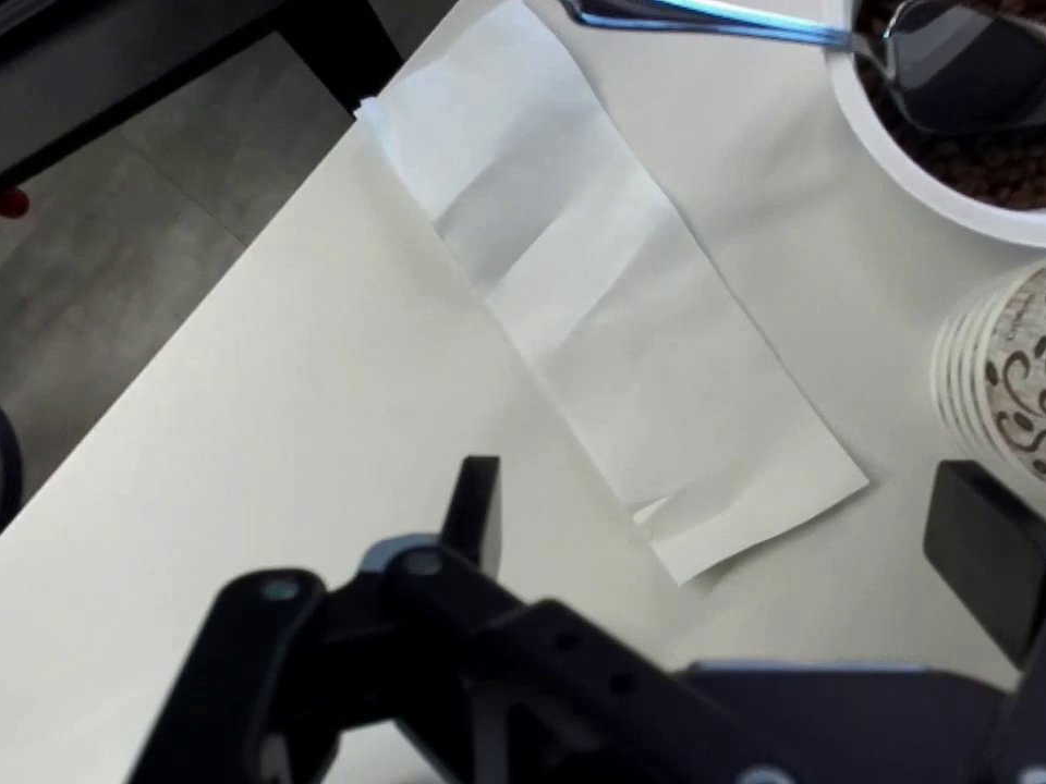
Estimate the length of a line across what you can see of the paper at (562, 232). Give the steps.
Actual span ≈ 23.0 cm
Endpoints: (440, 58), (774, 535)
Apparent span = √((774 − 440)² + (535 − 58)²) = 582 px
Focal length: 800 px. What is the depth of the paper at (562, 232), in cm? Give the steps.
Distance = focal length × actual span / apparent span = 800 × 23.0 / 582 = 31.6 cm
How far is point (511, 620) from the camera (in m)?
0.096
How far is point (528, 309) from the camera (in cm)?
31.2
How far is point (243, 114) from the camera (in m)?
1.246
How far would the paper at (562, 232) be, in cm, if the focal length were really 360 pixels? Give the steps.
Distance = focal length × actual span / apparent span = 360 × 23.0 / 582 = 14.2 cm
